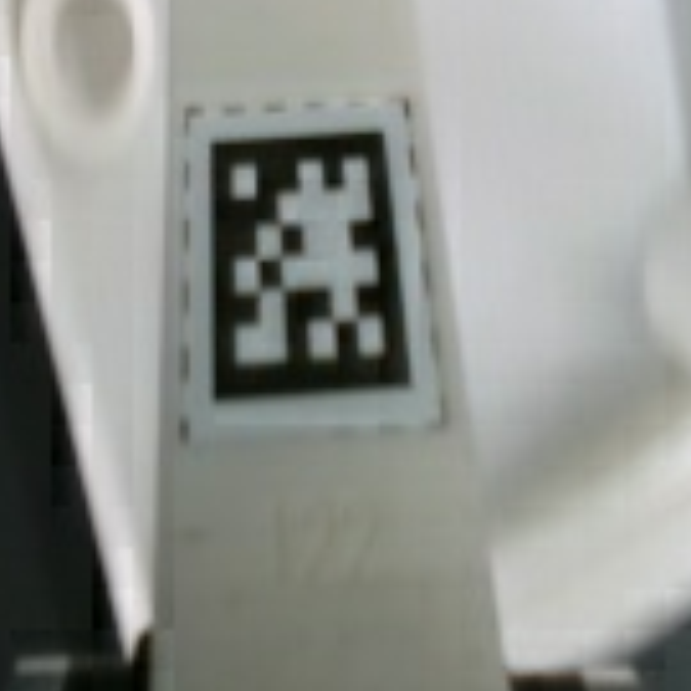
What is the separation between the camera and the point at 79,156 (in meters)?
0.227

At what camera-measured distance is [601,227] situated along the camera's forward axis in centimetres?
26.9

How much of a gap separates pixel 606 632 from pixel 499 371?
0.069 metres

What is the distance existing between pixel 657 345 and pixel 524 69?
71 mm

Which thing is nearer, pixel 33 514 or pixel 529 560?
pixel 33 514

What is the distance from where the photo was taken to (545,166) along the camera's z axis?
0.262 m

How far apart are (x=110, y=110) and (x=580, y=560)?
176 mm

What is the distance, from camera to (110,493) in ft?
0.801

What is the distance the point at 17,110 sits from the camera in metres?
0.224

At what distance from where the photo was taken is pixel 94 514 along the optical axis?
0.245m

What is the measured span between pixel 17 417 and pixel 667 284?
20.7cm

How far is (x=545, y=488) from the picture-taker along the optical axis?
27.6 cm

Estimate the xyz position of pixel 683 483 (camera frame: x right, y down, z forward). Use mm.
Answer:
(114, 26, 289)

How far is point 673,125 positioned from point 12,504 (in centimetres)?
21.8

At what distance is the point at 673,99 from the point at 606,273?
0.037 meters

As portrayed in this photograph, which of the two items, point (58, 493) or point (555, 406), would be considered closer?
point (58, 493)

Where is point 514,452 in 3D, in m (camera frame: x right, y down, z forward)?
(0.055, 0.020, 0.272)

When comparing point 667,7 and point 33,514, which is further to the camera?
point 667,7

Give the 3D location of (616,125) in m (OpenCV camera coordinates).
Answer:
(0.085, -0.039, 0.266)

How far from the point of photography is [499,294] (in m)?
0.264

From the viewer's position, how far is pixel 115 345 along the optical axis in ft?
0.779
